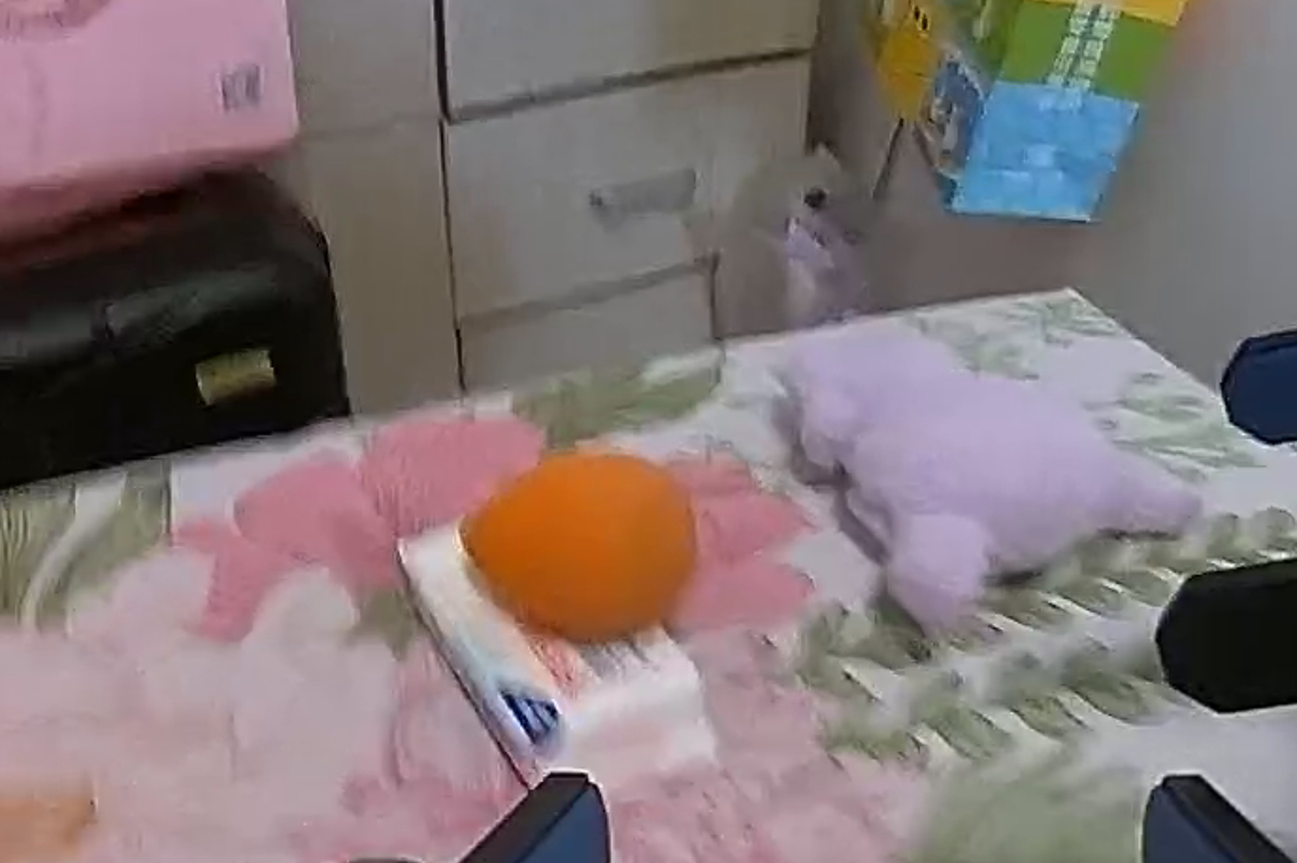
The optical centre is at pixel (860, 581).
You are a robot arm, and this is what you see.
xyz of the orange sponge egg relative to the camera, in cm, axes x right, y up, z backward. (-5.6, -1.3, -28.6)
